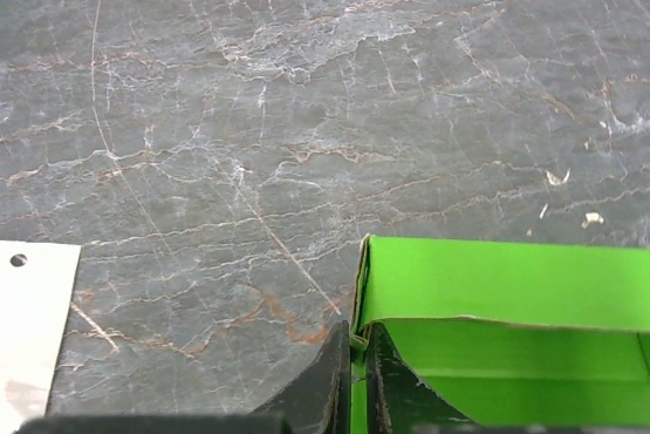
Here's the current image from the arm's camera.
The TCP must translate sideways to align with the white paper slip, by 13 cm left.
The forward offset of the white paper slip from the gripper's fingertips along the gripper's axis is 4 cm.
